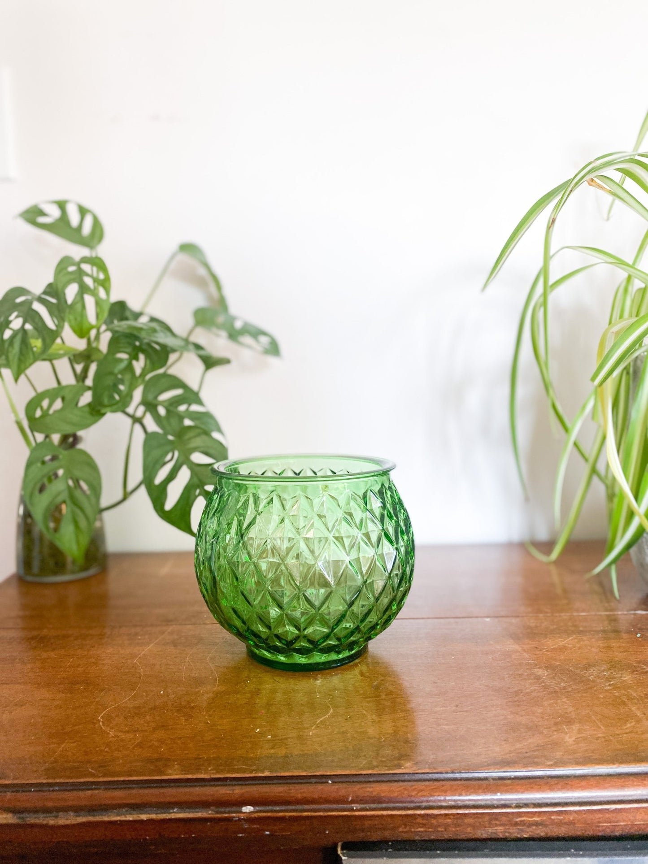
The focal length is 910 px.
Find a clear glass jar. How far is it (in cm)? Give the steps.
Pixel: (51, 556)
Edge pixels: (15, 545), (105, 563)
Apparent size = sqrt((105 - 15)^2 + (563 - 545)^2) = 92 px
Real size: about 7.7 cm
Depth = focal length * real size / apparent size = 910 * 7.7 / 92 = 76.2 cm
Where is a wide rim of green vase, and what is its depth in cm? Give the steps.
Pixel: (308, 463)
Edge pixels: (211, 470), (395, 466)
Apparent size = sqrt((395 - 211)^2 + (470 - 466)^2) = 184 px
Real size: about 13.2 cm
Depth = focal length * real size / apparent size = 910 * 13.2 / 184 = 65.3 cm
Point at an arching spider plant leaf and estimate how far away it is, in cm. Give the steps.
Pixel: (541, 366)
Edge pixels: (526, 493), (554, 253)
Apparent size = sqrt((554 - 526)^2 + (493 - 253)^2) = 242 px
Real size: about 19.5 cm
Depth = focal length * real size / apparent size = 910 * 19.5 / 242 = 73.3 cm
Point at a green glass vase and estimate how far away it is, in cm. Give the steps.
Pixel: (304, 556)
Edge pixels: (299, 455), (313, 670)
Apparent size = sqrt((313 - 299)^2 + (670 - 455)^2) = 215 px
Real size: about 13.5 cm
Depth = focal length * real size / apparent size = 910 * 13.5 / 215 = 57.1 cm
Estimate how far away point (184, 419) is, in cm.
73.4
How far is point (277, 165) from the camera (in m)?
0.82
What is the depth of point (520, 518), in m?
0.85
